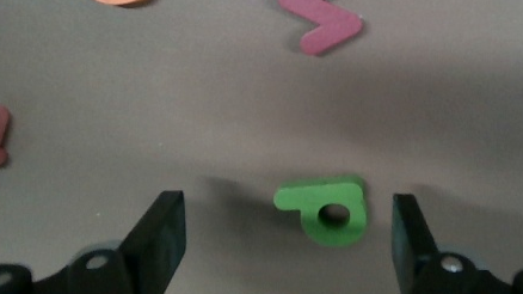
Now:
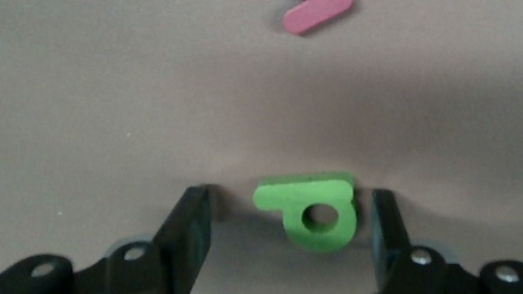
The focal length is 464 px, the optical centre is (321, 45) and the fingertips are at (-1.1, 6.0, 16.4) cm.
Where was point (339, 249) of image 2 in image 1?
[352, 243]
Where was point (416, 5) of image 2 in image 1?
[418, 27]
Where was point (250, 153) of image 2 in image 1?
[269, 159]
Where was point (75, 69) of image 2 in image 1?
[111, 86]
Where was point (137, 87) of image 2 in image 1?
[167, 102]
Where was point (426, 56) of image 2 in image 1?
[428, 71]
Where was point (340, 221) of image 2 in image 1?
[352, 219]
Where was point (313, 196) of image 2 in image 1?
[327, 197]
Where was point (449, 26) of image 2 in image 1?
[449, 45]
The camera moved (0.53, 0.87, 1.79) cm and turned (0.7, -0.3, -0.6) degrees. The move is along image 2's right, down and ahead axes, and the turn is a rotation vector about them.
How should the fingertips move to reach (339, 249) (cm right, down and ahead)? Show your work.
In image 1: (352, 243)
Lens distortion: small
With the camera's turn undone = (352, 243) rotated by (-0.7, 0.3, 0.6) degrees = (352, 250)
Shift in x = 352 - 339 = 13 px
Pixels from centre = 352 - 321 = 31 px
Depth = (focal length * move right - pixels from centre * move ahead) / shift = (464 * 0.53 - 31 * 1.79) / 13 = (245.92 - 55.49) / 13 = 190.43 / 13 = 14.6 cm
Right of the camera = (x - centre x) * depth / focal length = (339 - 321) * 14.6 / 464 = 0.6 cm
Down from the camera = (y - centre y) * depth / focal length = (249 - 45) * 14.6 / 464 = 6.4 cm
Offset = (right, down, depth) - fingertips = (0.6, 6.4, 14.6) - (-1.1, 6.0, 16.4) = (1.7, 0.4, -1.8) cm
Between the fingers? yes
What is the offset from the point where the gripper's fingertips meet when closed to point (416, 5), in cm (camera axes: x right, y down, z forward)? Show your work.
In image 1: (418, 27)
Lens distortion: small
With the camera's turn undone = (418, 27) rotated by (-0.7, 0.3, 0.6) degrees = (421, 34)
Shift in y = 34 - 5 = 29 px
Pixels from centre = 34 - 45 = -11 px
Depth = (focal length * move down - pixels from centre * move ahead) / shift = (464 * 0.87 - (-11) * 1.79) / 29 = (403.68 - (-19.69)) / 29 = 423.37 / 29 = 14.6 cm
Right of the camera = (x - centre x) * depth / focal length = (416 - 321) * 14.6 / 464 = 3.0 cm
Down from the camera = (y - centre y) * depth / focal length = (5 - 45) * 14.6 / 464 = -1.3 cm
Offset = (right, down, depth) - fingertips = (3.0, -1.3, 14.6) - (-1.1, 6.0, 16.4) = (4.1, -7.3, -1.8) cm
Between the fingers? no
